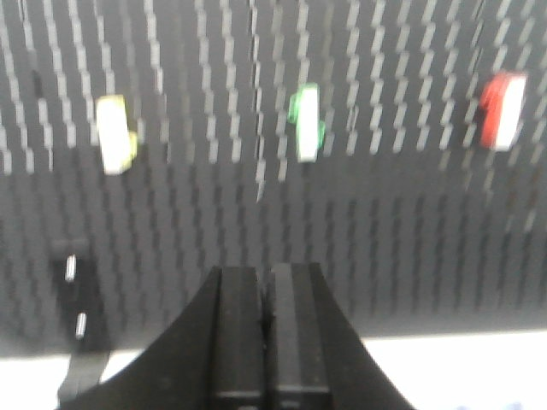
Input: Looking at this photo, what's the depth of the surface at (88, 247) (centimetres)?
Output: 31.3 centimetres.
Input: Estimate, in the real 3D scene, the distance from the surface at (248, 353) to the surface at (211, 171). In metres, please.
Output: 0.225 metres.
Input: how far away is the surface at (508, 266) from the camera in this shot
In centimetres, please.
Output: 32.2 centimetres.
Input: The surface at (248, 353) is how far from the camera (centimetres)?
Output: 8.1 centimetres.
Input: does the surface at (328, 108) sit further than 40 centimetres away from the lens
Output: No.
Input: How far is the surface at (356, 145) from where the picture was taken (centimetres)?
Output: 29.5 centimetres.
